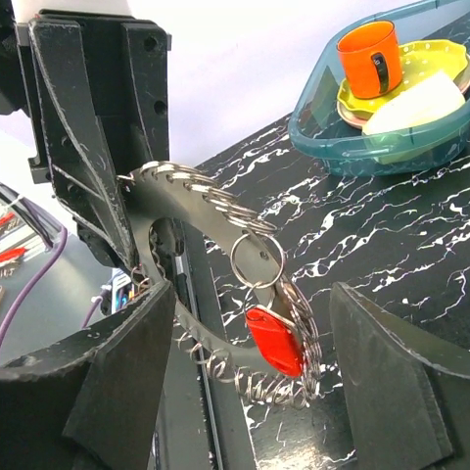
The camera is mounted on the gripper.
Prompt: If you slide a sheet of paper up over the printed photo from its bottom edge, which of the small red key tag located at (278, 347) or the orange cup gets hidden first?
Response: the small red key tag

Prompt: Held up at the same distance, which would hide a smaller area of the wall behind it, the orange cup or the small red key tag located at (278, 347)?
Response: the small red key tag

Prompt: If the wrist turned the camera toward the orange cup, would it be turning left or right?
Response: right

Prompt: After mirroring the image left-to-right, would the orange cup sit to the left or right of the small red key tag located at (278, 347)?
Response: left

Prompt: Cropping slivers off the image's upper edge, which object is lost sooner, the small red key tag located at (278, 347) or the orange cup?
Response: the orange cup

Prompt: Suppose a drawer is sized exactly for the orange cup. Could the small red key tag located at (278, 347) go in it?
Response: yes

